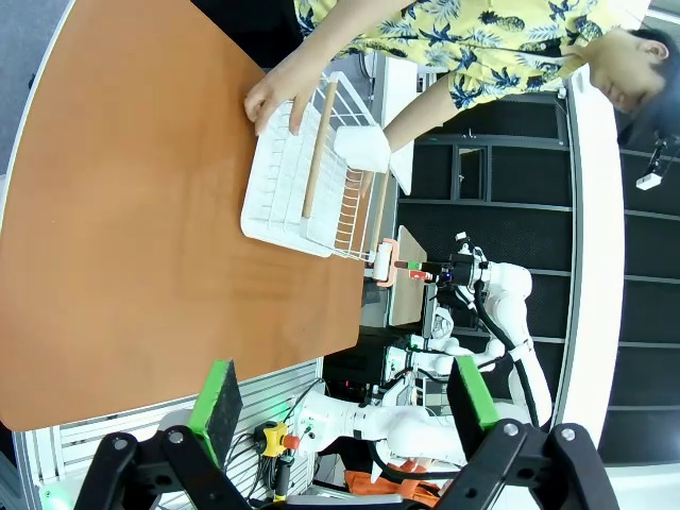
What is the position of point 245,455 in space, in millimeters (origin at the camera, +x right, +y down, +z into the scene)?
(-226, 470, 831)

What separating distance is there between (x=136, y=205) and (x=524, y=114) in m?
3.686

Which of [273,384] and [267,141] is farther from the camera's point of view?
[273,384]

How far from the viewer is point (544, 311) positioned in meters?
3.041

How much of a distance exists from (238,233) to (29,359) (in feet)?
1.343

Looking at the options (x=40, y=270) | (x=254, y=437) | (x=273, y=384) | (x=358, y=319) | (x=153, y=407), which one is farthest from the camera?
(x=358, y=319)

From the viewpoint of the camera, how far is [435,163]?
3454 millimetres

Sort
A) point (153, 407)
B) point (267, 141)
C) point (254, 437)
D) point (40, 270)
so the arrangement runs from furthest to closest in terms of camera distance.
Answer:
point (254, 437)
point (267, 141)
point (153, 407)
point (40, 270)

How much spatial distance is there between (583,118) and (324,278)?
327.3cm

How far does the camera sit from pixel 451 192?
3.383m

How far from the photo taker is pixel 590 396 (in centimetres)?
271.0

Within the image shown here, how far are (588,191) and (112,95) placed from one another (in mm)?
3523

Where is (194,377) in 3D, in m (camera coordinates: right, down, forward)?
(-0.223, 0.180, 0.547)

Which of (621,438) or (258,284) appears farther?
(621,438)

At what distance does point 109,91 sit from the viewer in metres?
0.361

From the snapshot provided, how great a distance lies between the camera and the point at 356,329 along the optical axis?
1319 millimetres

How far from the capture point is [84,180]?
13.76 inches

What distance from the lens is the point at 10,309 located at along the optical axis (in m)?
0.268

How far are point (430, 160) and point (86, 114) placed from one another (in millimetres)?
3420

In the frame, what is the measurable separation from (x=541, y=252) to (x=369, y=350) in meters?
2.355

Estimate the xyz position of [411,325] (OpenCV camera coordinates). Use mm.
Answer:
(435, 392, 2280)

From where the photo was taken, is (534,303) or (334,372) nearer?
(334,372)

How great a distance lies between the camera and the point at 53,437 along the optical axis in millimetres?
369
